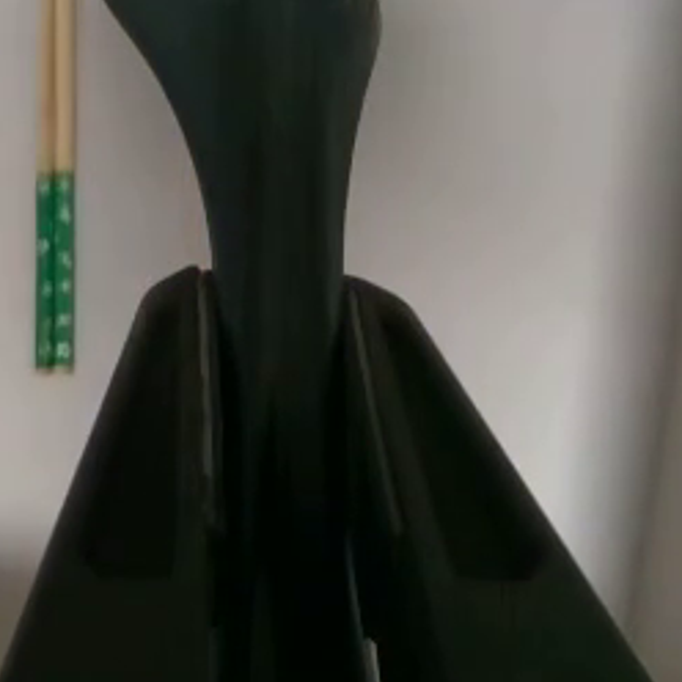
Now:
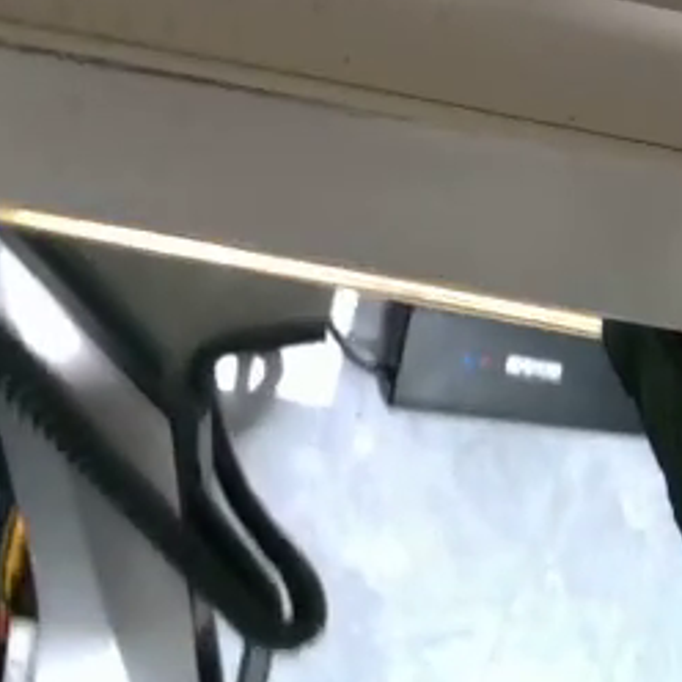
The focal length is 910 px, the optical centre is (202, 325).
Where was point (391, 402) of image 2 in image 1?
out of view
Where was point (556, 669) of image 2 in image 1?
out of view
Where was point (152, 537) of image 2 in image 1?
out of view
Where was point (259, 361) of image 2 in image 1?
out of view
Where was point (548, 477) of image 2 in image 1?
out of view
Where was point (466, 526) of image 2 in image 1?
out of view
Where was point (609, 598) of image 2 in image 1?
out of view
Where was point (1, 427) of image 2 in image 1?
out of view
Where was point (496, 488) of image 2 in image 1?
out of view
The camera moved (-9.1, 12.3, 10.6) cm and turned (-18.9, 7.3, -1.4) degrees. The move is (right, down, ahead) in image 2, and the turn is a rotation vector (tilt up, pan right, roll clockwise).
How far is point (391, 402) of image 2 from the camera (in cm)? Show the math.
In image 1: out of view, so can't triangulate
Estimated depth ≈ 71.1 cm
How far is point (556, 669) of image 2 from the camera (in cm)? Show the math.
In image 1: out of view, so can't triangulate
Estimated depth ≈ 81.8 cm
